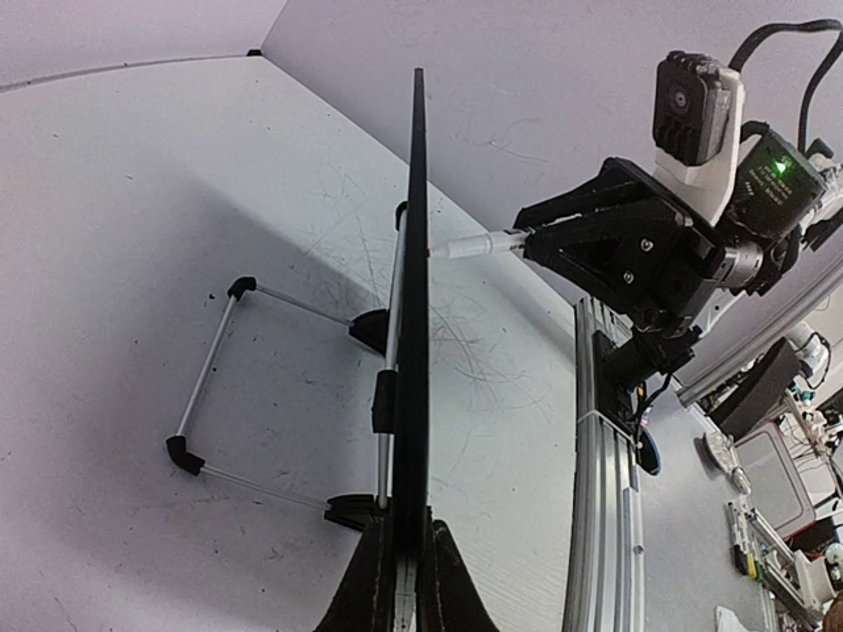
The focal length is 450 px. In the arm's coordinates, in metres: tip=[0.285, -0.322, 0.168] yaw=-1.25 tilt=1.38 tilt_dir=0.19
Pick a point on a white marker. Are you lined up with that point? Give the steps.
White marker: pixel (495, 242)
Where the gripper would land if lowered straight down: (233, 618)
Offset right in the image ≈ 0.035 m
Offset up in the image ≈ 0.136 m
Image right, in the arm's axes = (cos(yaw), sin(yaw)) = (cos(-1.25), sin(-1.25)) = (0.315, -0.949)
Image up, in the arm's axes = (-sin(yaw), cos(yaw)) = (0.949, 0.315)
Move = offset right · image right + offset up · image up = 0.035 · (0.315, -0.949) + 0.136 · (0.949, 0.315) = (0.140, 0.010) m
New position = tip + move = (0.285, -0.322) + (0.140, 0.010) = (0.425, -0.312) m
Distance to move = √(0.140² + 0.010²) = 0.140 m
Lined up (within 0.02 m)? 0.140 ≥ 0.02, so no
